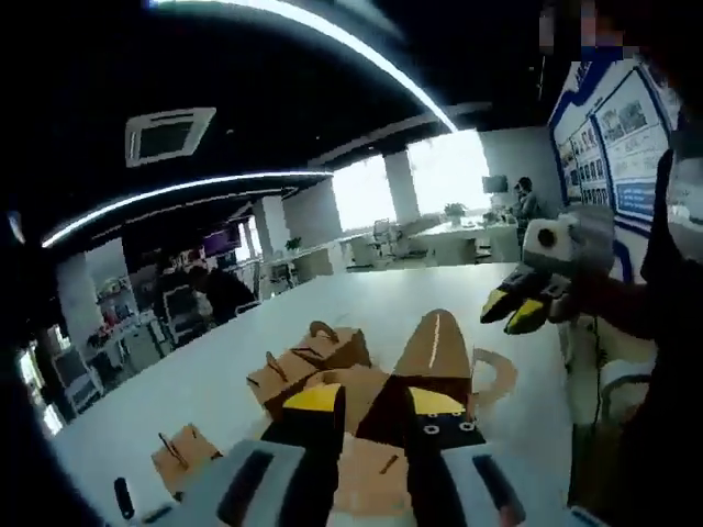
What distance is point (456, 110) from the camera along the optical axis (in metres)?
2.740

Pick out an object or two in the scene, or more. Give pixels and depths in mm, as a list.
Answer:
- white table (219, 385): 430 mm

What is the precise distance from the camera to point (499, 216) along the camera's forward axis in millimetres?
2225

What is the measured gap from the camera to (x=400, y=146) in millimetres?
4203

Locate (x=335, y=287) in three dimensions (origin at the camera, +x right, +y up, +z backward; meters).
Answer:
(-0.151, -0.020, -1.062)

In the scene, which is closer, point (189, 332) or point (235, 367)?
point (235, 367)

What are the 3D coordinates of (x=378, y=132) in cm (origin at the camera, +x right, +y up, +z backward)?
(17.7, 268.0, -350.4)

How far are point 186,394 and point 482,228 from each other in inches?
94.23

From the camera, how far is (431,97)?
2195mm

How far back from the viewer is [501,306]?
0.688 ft

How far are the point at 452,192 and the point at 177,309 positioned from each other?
4.758 m

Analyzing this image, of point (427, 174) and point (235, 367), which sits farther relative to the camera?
point (427, 174)

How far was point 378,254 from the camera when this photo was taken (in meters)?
4.886

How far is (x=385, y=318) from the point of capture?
0.614 metres

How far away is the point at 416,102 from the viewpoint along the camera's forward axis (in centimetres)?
268.1

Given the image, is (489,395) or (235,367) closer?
(489,395)

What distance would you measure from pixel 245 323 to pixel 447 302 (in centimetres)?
76.8

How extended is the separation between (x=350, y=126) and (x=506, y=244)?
2.956 m
